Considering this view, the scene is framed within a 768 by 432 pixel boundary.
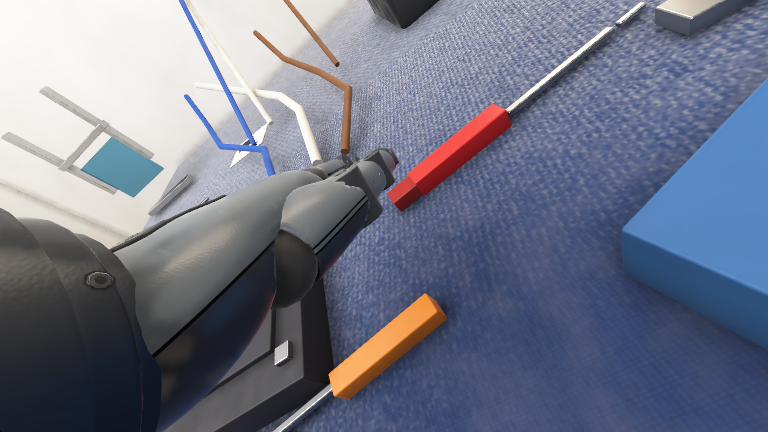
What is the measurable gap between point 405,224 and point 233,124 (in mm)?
1269

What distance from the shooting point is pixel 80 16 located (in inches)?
43.90

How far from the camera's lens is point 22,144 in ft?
2.970

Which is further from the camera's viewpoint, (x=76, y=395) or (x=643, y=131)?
(x=643, y=131)

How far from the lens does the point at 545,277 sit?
22.9 cm

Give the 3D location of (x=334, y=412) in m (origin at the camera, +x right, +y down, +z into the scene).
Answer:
(-0.046, 0.182, 0.267)

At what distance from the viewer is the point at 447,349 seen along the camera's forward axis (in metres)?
0.241

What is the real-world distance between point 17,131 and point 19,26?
47.8cm

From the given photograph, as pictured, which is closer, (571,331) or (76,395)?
(76,395)

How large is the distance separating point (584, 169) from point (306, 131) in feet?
1.580

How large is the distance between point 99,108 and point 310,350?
1.725 metres

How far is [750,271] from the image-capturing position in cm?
12.7

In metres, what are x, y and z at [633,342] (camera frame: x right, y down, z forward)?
(0.156, 0.079, 0.180)

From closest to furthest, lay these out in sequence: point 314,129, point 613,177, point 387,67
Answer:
point 613,177 < point 387,67 < point 314,129

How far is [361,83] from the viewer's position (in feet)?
2.252

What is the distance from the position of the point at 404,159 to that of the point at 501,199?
171mm

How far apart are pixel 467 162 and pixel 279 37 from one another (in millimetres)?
1349

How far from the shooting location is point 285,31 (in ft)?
4.271

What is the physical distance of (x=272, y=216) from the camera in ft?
0.281

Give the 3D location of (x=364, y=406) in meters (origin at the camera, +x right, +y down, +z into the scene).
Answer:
(-0.017, 0.168, 0.255)

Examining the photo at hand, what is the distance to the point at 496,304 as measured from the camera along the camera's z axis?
23.9 cm

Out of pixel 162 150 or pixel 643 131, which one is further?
pixel 162 150

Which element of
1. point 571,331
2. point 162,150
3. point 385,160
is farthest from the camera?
point 162,150
